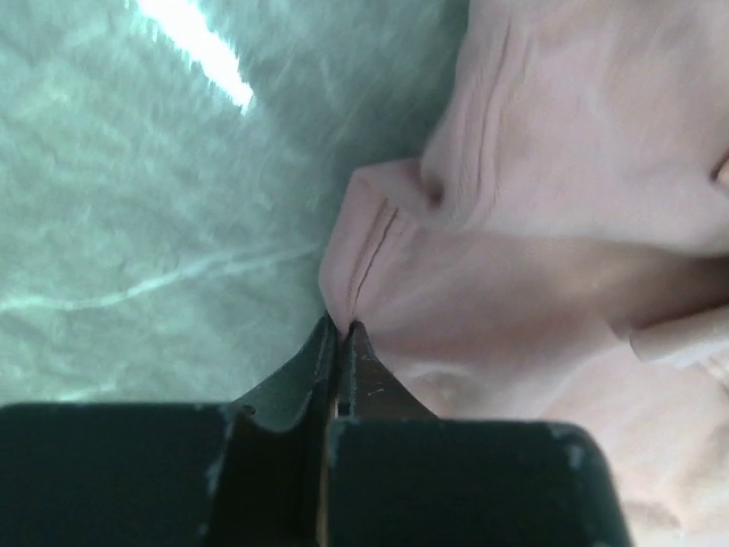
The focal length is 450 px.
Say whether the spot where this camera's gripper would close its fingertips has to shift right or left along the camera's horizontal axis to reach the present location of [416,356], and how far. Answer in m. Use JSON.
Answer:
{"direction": "right", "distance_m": 0.024}

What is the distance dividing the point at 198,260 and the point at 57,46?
0.06 metres

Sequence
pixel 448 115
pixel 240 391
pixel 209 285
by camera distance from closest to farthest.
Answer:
pixel 448 115 → pixel 209 285 → pixel 240 391

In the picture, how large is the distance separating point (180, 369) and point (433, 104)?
125 millimetres

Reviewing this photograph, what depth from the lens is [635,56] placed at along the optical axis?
10.7 centimetres

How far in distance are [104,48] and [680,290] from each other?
0.18m

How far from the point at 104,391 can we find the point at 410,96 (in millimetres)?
152

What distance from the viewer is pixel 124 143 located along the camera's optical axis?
11.4cm

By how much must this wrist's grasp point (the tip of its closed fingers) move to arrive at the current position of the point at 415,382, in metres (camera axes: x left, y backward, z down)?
(-0.025, -0.014, 0.021)

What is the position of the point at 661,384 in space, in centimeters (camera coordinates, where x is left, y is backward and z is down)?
(-11.7, -17.3, 4.2)

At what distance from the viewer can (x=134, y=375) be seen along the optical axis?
0.16 metres

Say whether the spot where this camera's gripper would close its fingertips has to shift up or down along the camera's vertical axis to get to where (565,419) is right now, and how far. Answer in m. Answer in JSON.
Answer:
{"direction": "down", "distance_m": 0.041}

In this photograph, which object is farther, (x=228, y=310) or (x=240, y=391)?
(x=240, y=391)

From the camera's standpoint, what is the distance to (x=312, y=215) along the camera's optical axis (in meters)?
0.13

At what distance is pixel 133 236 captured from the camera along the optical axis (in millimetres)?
129

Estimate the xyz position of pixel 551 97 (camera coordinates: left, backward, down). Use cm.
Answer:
(-4.7, -11.1, -4.5)

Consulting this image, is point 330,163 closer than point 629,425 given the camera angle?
Yes

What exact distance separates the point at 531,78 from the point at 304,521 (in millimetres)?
107

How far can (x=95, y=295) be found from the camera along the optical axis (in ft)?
0.46

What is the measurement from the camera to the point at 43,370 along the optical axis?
160 millimetres

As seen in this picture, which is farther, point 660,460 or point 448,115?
point 660,460

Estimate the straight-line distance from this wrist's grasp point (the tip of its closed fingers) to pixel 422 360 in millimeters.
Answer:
30

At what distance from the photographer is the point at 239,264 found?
137mm

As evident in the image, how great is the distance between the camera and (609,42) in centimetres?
10.5

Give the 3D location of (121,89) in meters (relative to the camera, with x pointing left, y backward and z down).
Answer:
(0.058, -0.106, -0.045)

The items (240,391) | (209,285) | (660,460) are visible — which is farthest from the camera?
(660,460)

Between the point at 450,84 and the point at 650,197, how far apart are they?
0.219 feet
